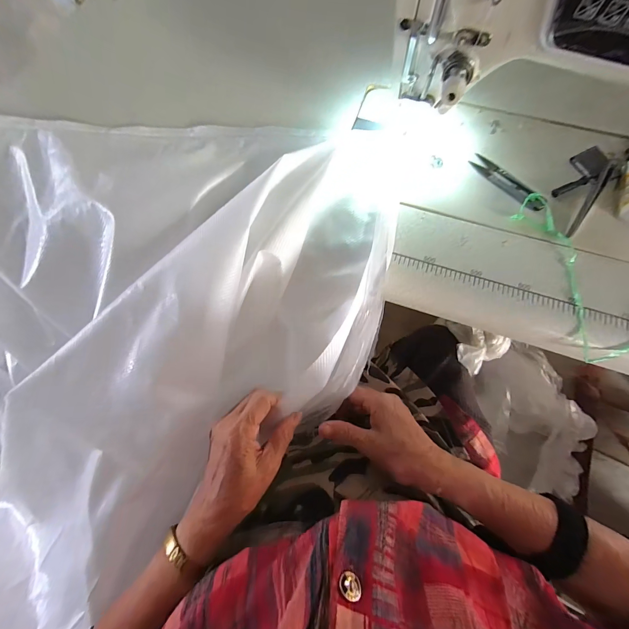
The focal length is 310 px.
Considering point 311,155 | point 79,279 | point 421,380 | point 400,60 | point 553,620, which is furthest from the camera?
point 421,380

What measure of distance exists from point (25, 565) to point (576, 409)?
1020 millimetres

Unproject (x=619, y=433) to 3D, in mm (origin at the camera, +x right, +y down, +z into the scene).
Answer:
(773, 301, 773)

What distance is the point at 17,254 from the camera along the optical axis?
1.239 feet

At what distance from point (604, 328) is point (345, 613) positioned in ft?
1.108

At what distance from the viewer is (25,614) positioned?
0.320 meters

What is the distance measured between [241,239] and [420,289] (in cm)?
19.6

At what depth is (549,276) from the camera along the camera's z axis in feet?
1.051

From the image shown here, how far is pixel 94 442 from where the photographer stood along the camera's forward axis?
290 mm

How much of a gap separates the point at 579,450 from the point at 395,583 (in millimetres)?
803

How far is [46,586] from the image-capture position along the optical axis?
0.327 metres

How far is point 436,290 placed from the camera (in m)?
0.330

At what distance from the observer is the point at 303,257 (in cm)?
33.9

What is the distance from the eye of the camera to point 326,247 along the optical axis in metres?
0.340

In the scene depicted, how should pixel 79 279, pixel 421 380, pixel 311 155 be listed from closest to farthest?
pixel 311 155 → pixel 79 279 → pixel 421 380

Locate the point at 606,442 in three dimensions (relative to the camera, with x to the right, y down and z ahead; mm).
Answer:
(766, 336, 802)

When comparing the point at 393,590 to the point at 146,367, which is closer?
the point at 393,590

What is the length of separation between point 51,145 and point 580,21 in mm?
535

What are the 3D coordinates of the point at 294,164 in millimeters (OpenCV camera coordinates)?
(-22, -163, 331)

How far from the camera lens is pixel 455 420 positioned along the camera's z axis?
0.410 metres

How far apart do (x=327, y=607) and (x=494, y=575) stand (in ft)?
0.406

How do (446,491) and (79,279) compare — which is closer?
(446,491)

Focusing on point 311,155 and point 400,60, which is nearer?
point 400,60
